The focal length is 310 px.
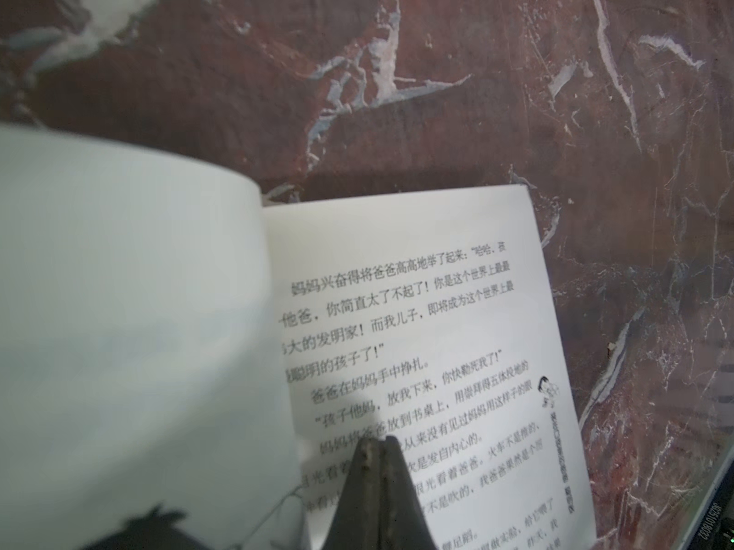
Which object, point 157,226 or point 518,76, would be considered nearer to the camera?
point 157,226

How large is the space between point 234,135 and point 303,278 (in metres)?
0.049

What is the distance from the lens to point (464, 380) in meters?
0.111

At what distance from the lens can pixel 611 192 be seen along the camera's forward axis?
0.671 ft

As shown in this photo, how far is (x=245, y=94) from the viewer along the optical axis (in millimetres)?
100

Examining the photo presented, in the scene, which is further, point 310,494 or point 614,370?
point 614,370

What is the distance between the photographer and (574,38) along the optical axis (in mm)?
183

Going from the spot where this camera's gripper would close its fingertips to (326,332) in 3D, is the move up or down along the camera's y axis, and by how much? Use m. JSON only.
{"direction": "up", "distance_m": 0.034}

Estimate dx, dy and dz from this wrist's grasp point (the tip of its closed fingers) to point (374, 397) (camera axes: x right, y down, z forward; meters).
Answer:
(0.000, -0.014, 0.004)

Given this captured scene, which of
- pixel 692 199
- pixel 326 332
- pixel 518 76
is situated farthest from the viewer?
pixel 692 199

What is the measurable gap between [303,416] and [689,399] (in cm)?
36.8

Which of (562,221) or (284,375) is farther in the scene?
(562,221)

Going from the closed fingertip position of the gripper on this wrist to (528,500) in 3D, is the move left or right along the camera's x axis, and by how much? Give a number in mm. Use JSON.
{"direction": "right", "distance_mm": 60}

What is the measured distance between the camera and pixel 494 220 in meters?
0.127

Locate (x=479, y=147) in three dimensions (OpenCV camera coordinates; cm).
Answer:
(5.4, -5.8, 14.8)

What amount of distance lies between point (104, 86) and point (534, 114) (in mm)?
185

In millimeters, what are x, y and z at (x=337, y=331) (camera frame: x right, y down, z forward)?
(-9, 16, 96)

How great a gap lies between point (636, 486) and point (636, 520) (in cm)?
2.4

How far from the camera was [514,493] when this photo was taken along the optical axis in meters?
0.116

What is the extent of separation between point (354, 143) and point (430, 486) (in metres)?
0.118

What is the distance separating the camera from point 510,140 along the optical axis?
0.518 feet

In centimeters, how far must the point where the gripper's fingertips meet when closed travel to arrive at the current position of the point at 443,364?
3.5

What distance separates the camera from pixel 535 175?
0.550ft

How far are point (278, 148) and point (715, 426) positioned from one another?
0.473 meters

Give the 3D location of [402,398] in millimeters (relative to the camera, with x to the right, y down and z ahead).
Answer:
(12, 38, 102)

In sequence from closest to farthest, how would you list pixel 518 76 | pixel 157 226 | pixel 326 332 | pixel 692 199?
1. pixel 157 226
2. pixel 326 332
3. pixel 518 76
4. pixel 692 199

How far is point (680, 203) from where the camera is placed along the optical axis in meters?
0.257
